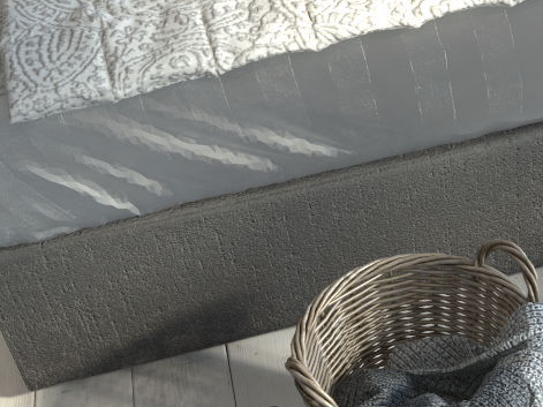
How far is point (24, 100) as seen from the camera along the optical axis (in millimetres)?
1377

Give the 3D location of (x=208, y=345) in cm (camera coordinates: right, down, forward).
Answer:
(-10, 23, 167)

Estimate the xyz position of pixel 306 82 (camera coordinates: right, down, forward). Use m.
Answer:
(0.05, -0.17, 1.41)

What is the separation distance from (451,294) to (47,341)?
63cm

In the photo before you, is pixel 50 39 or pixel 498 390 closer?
pixel 498 390

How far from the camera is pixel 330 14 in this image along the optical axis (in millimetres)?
1392

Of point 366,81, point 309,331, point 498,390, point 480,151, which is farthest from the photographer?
point 480,151

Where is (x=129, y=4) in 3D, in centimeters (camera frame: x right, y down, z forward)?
(-20, -28, 145)

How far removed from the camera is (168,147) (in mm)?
1426

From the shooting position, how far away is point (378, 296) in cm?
141

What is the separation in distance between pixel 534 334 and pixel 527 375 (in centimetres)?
6

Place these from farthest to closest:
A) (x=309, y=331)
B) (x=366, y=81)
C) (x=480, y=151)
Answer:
(x=480, y=151) → (x=366, y=81) → (x=309, y=331)

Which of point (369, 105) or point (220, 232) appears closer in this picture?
point (369, 105)

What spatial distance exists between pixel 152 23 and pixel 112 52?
0.07 metres

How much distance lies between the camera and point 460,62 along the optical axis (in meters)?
1.41

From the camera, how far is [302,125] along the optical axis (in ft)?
4.69

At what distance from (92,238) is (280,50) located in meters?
0.39

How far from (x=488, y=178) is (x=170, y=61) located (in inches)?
20.6

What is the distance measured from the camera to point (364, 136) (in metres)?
1.47

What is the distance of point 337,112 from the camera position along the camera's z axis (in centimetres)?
142

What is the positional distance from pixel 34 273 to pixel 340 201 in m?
0.46

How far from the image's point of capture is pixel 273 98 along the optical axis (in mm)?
1407

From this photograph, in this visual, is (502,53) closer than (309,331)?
No
